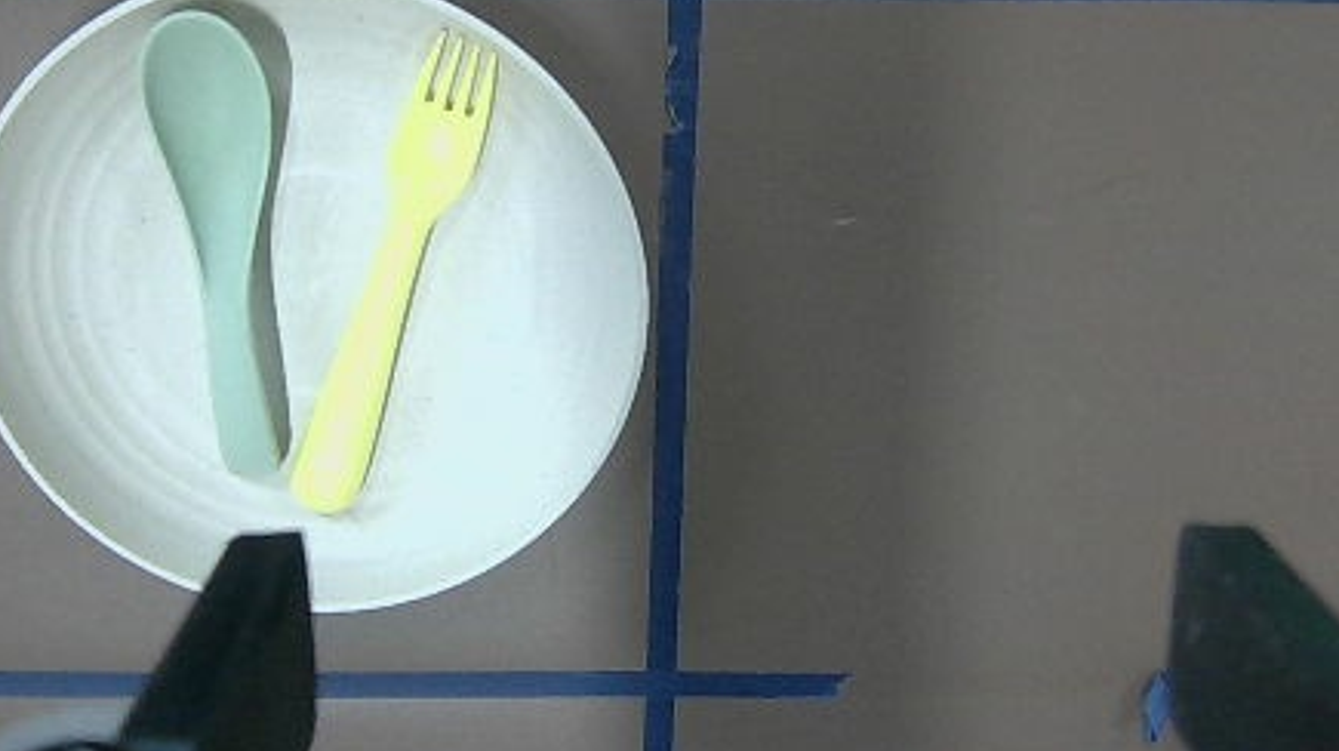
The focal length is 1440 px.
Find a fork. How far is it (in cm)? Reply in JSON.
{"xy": [441, 130], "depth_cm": 42.1}
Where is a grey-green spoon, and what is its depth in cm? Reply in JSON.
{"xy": [210, 100], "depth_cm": 41.9}
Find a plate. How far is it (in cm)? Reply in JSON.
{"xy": [72, 263], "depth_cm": 44.0}
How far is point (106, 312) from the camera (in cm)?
44.5
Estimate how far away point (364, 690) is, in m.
0.486
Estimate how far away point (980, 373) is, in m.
0.456
